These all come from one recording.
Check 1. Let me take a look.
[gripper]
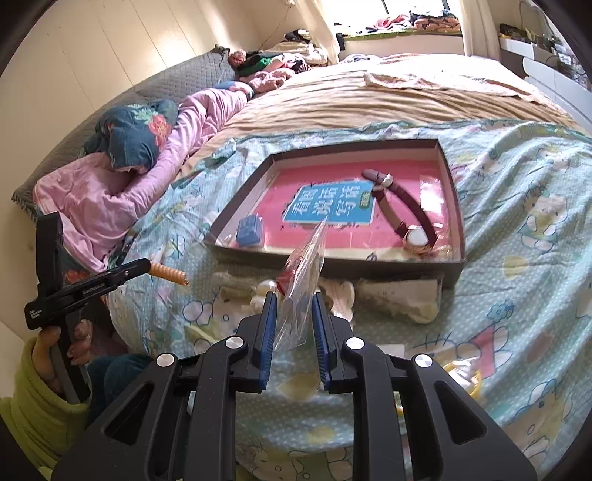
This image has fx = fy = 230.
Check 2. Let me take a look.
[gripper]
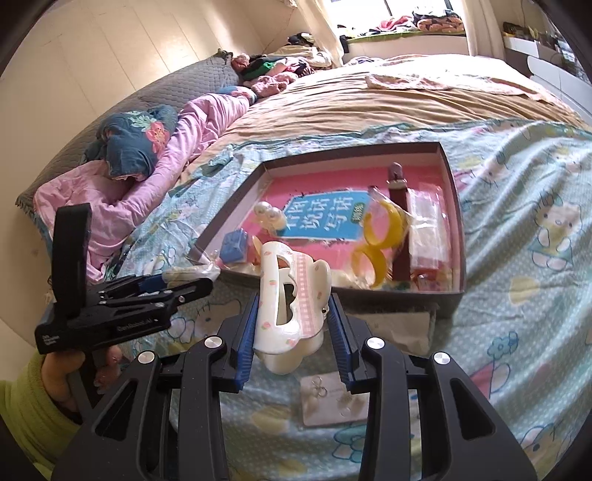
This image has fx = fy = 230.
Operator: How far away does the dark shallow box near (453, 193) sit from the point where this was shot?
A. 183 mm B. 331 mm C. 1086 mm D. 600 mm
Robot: A
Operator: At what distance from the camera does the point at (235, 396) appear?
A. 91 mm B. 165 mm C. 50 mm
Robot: B
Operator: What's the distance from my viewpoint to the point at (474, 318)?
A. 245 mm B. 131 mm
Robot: B
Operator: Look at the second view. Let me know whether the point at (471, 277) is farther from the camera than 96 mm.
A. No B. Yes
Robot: B
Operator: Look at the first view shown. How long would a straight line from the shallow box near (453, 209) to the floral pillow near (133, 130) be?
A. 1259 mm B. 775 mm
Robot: B
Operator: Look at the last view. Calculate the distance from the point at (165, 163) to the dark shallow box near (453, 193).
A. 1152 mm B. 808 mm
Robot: B
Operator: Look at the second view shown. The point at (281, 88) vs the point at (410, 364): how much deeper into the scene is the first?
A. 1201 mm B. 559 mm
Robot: A
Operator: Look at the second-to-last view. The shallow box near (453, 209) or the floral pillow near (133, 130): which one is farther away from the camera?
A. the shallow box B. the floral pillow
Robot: B
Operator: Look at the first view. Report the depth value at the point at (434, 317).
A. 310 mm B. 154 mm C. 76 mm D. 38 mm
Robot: B
